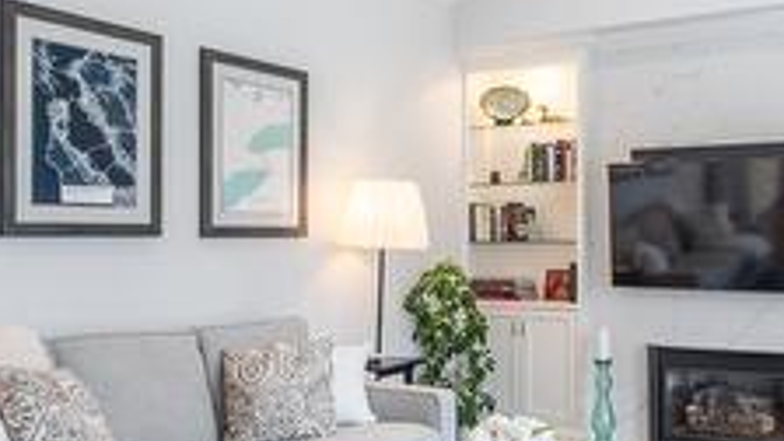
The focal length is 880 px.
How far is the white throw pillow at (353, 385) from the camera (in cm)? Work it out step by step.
Edges: (347, 345), (356, 425)
Actual size ≈ 35.0 cm
Size in pixels = √((356 − 347)² + (425 − 345)²) = 81 px
Distance = focal length × actual size ÷ size in pixels = 880 × 35.0 ÷ 81 = 380.2 cm
